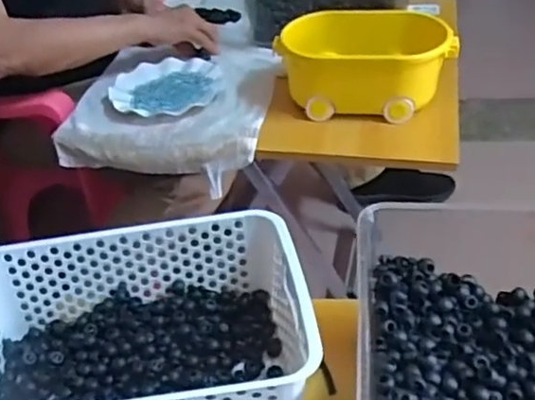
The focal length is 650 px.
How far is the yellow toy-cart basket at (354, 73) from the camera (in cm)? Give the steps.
Edges: (273, 48), (460, 48)
Physical size ~ 28.0 cm
Size in the image = 460 - 273 = 187 px
Depth = focal length * physical size / size in the image = 650 * 28.0 / 187 = 97.3 cm
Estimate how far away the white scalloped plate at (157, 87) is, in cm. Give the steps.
Edges: (108, 90), (219, 84)
Physical size ~ 18.1 cm
Size in the image = sqrt((219 - 108)**2 + (90 - 84)**2) = 111 px
Depth = focal length * physical size / size in the image = 650 * 18.1 / 111 = 106.0 cm
